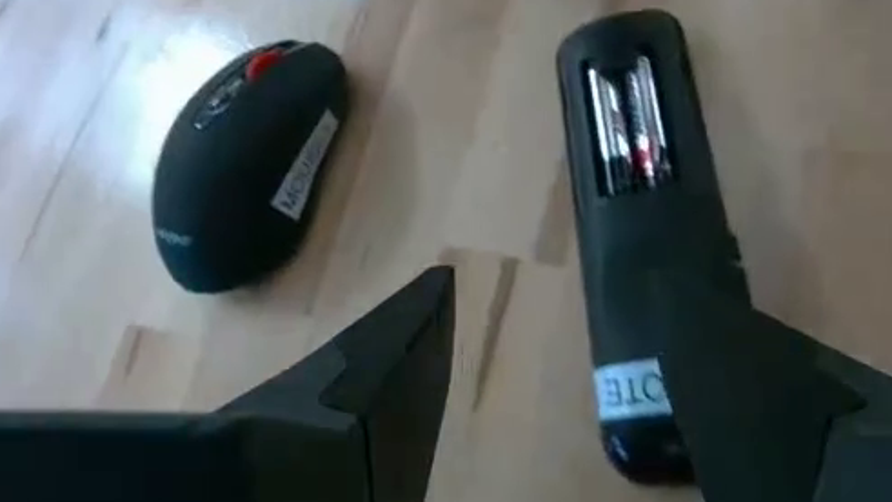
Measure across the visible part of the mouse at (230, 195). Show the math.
Actual span ≈ 9.9 cm
Endpoints: (197, 291), (286, 41)
Apparent span = sqrt((286 - 197)^2 + (291 - 41)^2) = 265 px
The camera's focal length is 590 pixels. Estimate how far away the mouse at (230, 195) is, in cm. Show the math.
Distance = focal length * actual span / apparent span = 590 * 9.9 / 265 = 22.0 cm
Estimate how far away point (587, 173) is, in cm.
17.4
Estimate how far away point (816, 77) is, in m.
0.176
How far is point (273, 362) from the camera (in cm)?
20.7
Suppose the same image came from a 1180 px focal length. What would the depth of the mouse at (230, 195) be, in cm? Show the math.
Distance = focal length * actual span / apparent span = 1180 * 9.9 / 265 = 44.1 cm
